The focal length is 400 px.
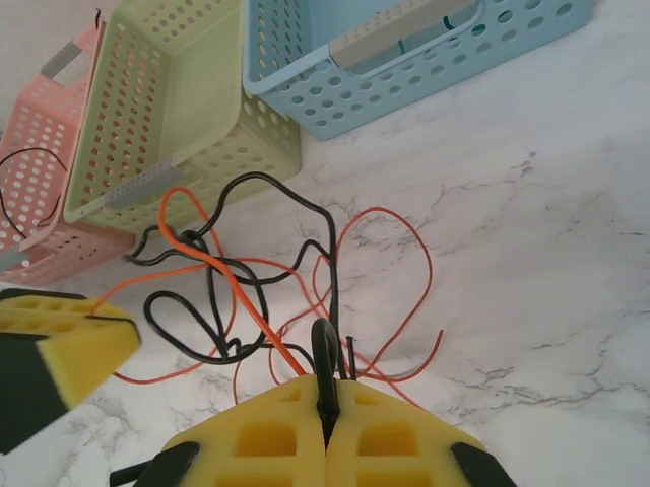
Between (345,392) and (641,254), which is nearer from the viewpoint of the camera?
(345,392)

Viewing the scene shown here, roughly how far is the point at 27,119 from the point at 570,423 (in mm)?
702

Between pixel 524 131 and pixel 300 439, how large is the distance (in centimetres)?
23.5

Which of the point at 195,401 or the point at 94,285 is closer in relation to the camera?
the point at 195,401

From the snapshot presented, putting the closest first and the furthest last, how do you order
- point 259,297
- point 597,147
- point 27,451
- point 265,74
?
point 597,147 < point 265,74 < point 259,297 < point 27,451

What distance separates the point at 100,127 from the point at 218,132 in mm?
222

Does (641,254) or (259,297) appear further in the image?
(259,297)

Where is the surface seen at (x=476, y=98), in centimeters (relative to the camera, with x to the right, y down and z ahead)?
(10.0, -9.7, 26.2)

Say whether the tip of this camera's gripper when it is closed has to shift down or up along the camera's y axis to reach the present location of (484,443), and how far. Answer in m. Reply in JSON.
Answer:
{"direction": "down", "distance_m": 0.063}

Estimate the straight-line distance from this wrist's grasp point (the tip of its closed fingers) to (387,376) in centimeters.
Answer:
15.2

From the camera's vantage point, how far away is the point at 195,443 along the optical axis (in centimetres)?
6.4

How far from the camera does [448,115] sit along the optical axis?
0.886 feet

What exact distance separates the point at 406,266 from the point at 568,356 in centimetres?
9.8

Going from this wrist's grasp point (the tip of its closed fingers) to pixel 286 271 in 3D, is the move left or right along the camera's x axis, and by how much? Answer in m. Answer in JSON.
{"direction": "left", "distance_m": 0.029}

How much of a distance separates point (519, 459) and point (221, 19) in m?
0.516

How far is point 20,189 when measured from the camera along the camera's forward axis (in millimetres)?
527

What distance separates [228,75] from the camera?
0.429 metres

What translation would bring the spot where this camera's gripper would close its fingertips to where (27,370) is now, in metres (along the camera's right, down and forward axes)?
(-0.123, 0.016, 0.070)

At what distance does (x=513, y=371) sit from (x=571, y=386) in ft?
0.083

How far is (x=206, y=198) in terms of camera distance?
342 mm

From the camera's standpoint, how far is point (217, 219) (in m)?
0.358

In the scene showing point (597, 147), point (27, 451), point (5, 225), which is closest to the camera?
point (597, 147)

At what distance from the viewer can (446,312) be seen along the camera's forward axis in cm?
22.9

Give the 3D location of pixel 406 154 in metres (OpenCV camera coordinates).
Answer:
(0.057, -0.064, 0.278)

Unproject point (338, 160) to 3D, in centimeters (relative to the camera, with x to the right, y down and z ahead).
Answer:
(1.0, -6.6, 31.0)

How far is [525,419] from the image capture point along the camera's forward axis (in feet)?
0.631

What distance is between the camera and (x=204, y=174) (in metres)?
0.301
